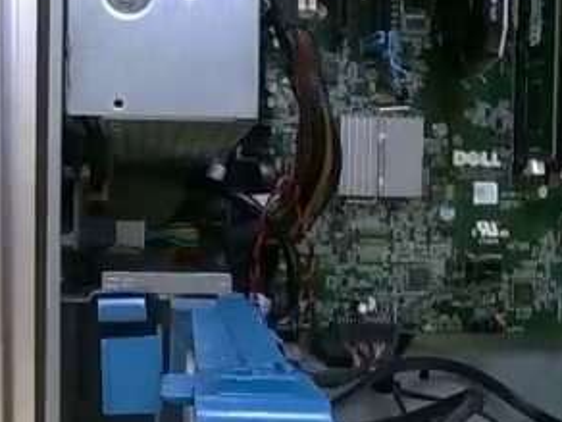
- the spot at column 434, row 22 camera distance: 17 in.
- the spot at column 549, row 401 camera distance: 17 in.
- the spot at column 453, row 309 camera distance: 17 in.
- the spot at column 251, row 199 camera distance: 13 in.
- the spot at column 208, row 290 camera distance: 10 in.
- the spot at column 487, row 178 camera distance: 17 in.
